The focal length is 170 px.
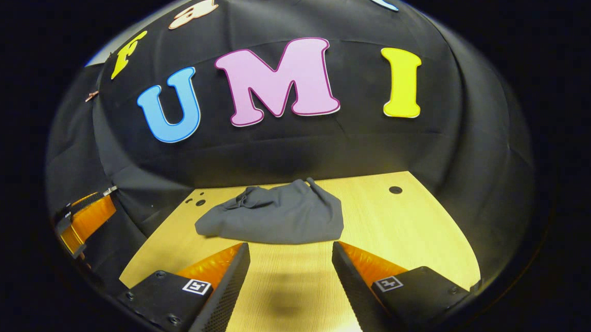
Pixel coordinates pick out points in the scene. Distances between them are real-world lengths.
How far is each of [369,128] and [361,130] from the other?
0.029m

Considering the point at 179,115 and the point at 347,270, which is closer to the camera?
the point at 347,270

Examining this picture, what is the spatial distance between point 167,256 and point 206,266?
50.9cm

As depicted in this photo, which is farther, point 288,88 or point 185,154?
point 185,154

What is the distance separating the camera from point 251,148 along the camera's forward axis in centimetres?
59.4

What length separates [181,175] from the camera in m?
0.707

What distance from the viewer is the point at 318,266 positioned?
30.5cm

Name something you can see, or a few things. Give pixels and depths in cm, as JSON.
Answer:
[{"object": "garment", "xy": [278, 217], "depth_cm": 50.2}]

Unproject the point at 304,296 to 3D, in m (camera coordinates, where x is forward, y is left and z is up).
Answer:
(0.232, -0.024, -0.296)

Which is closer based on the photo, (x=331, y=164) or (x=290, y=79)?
(x=290, y=79)

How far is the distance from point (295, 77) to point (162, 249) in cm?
79.9

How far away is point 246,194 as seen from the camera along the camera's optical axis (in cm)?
63.3

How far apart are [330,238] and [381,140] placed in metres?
0.428

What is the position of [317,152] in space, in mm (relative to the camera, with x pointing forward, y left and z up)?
(603, -82, 55)

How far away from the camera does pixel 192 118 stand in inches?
19.43

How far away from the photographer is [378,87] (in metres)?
0.418

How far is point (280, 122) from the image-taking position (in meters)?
0.522

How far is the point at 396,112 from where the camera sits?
461mm
